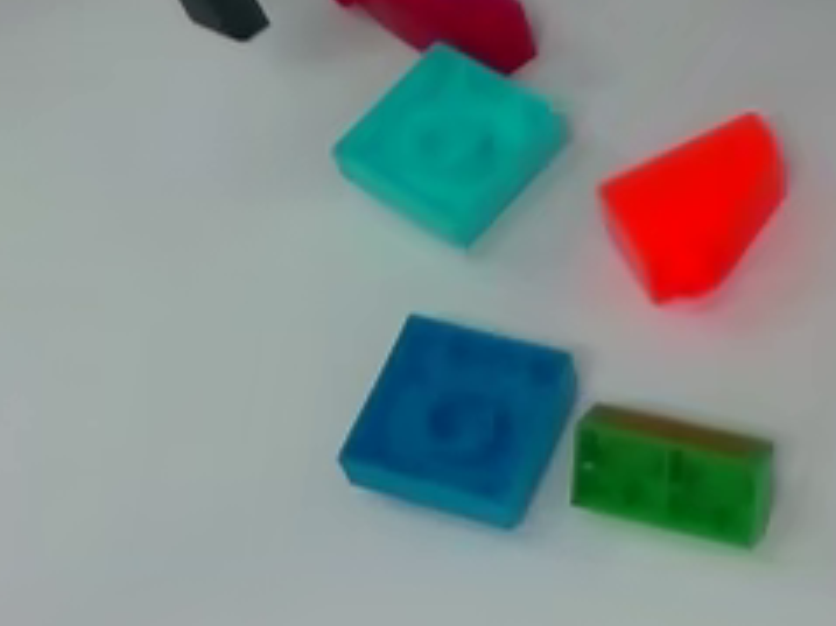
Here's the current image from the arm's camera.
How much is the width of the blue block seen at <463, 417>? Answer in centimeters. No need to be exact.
3 cm
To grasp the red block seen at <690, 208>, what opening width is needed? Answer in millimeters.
24 mm
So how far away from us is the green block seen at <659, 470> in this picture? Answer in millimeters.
347 mm
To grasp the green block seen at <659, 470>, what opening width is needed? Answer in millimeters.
17 mm
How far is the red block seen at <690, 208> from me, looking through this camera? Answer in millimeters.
370 mm
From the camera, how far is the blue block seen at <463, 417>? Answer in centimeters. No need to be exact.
36 cm
